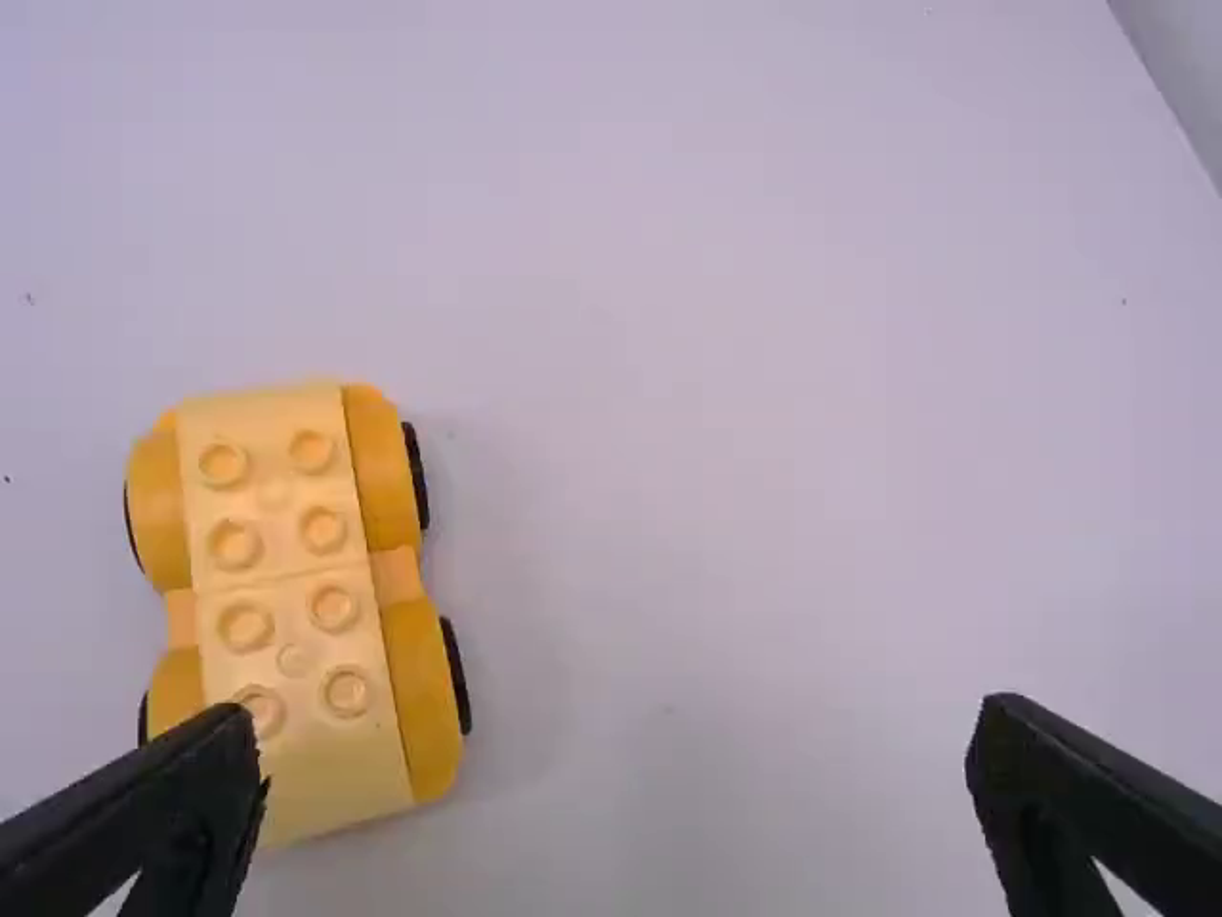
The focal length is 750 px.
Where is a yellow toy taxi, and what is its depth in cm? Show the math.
Pixel: (277, 501)
Opposite edges: (239, 393), (326, 831)
Size in the image = √((326 − 239)² + (831 − 393)²) = 447 px
Actual size ≈ 8.8 cm
Depth = focal length × actual size / size in the image = 750 × 8.8 / 447 = 14.8 cm
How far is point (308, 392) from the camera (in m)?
0.158
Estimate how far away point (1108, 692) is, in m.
0.223
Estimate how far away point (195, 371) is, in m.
0.189
